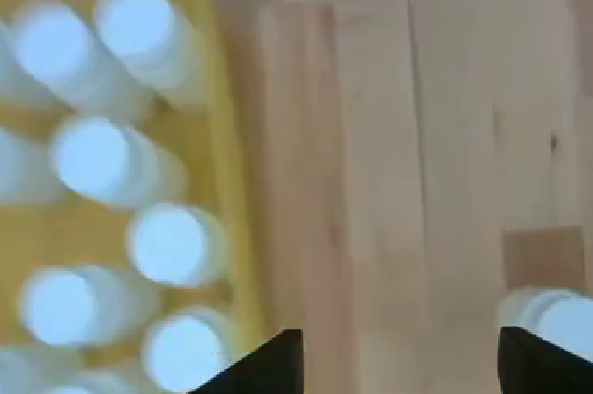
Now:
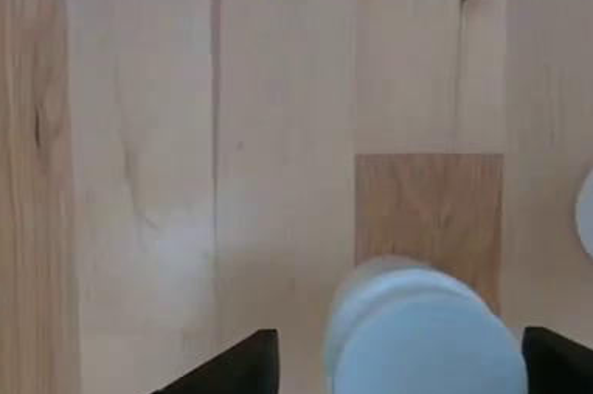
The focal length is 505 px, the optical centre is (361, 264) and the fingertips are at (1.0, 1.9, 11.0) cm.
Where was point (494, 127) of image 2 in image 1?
[576, 213]
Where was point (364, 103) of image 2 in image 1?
[503, 203]
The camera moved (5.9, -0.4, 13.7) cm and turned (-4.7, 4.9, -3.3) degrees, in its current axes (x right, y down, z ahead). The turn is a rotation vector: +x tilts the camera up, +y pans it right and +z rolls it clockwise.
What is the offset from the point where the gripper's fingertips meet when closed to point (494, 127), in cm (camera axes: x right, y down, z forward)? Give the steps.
In image 1: (576, 213)
Lens distortion: small
Corrected for the turn = (576, 213) rotated by (4.7, -4.9, 3.3) degrees = (532, 184)
Disparity in y = 184 - 127 = 57 px
Pixels from centre = 184 - 264 = -80 px
Depth = (focal length * move down - pixels from centre * move ahead) / disparity = (505 * (-0.4) - (-80) * 13.7) / 57 = (-202 - (-1096)) / 57 = 894 / 57 = 15.7 cm
Right of the camera = (x - centre x) * depth / focal length = (494 - 361) * 15.7 / 505 = 4.1 cm
Down from the camera = (y - centre y) * depth / focal length = (127 - 264) * 15.7 / 505 = -4.3 cm
Offset = (right, down, depth) - fingertips = (4.1, -4.3, 15.7) - (1.0, 1.9, 11.0) = (3.1, -6.2, 4.7) cm
Between the fingers? no
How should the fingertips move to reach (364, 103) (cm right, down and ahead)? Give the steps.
In image 1: (503, 203)
Lens distortion: small
Corrected for the turn = (503, 203) rotated by (4.7, -4.9, 3.3) degrees = (463, 169)
Disparity in x = 463 - 364 = 99 px
Pixels from centre = 463 - 361 = 102 px
Depth = (focal length * move right - pixels from centre * move ahead) / disparity = (505 * 5.9 - 102 * 13.7) / 99 = (2979.5 - 1397.4) / 99 = 1582.1 / 99 = 16.0 cm
Right of the camera = (x - centre x) * depth / focal length = (364 - 361) * 16.0 / 505 = 0.1 cm
Down from the camera = (y - centre y) * depth / focal length = (103 - 264) * 16.0 / 505 = -5.1 cm
Offset = (right, down, depth) - fingertips = (0.1, -5.1, 16.0) - (1.0, 1.9, 11.0) = (-0.9, -7.0, 5.0) cm
Between the fingers? no
